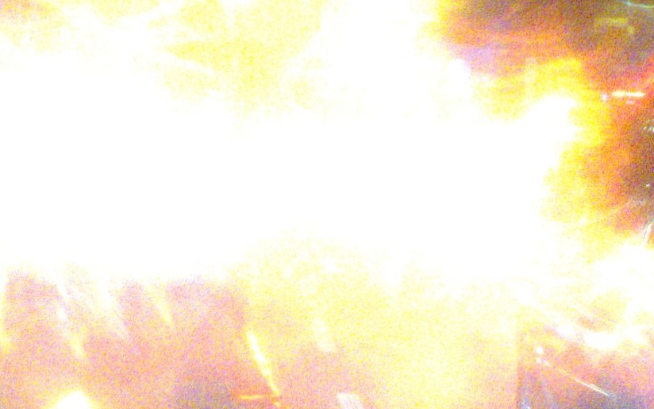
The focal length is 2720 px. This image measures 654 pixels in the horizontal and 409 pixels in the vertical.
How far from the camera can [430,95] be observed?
73.6 m

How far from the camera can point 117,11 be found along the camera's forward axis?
155 feet

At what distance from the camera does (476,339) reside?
2328cm

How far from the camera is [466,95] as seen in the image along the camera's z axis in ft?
228

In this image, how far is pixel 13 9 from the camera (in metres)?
47.0

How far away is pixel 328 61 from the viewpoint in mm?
73514
